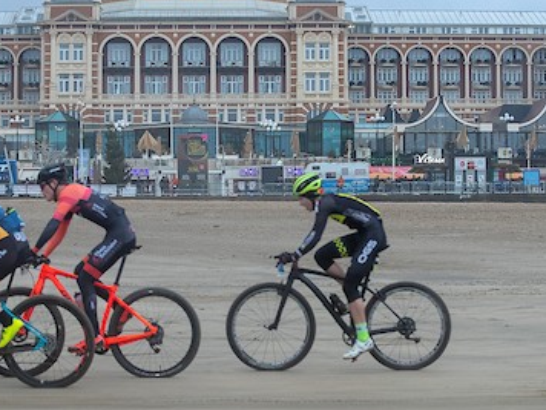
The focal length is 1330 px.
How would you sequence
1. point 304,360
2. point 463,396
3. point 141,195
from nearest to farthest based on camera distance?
1. point 463,396
2. point 304,360
3. point 141,195

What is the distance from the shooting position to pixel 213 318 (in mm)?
15777

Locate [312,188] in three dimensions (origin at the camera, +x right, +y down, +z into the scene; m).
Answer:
(0.35, -0.15, 11.95)

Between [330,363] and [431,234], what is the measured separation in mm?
21859

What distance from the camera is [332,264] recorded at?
12.0 metres

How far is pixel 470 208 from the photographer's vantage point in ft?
161

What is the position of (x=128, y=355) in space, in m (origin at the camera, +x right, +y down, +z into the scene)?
(-1.25, 1.29, 11.47)

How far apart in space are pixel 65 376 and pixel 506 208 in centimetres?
3925

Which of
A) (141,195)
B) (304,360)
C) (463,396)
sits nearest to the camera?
(463,396)

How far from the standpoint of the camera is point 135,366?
37.6 feet

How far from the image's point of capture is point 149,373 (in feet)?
37.5

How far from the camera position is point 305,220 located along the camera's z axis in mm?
40432

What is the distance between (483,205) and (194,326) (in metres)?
43.7

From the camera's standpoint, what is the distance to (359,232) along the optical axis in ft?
39.1

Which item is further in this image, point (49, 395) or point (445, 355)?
point (445, 355)

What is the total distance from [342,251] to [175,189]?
221 feet

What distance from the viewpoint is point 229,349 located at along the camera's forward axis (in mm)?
13258

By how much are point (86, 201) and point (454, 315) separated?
20.4ft

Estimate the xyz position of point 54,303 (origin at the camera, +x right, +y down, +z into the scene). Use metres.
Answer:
(-1.80, 0.81, 11.00)

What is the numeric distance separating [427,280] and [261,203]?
117ft

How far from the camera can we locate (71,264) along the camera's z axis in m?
25.1
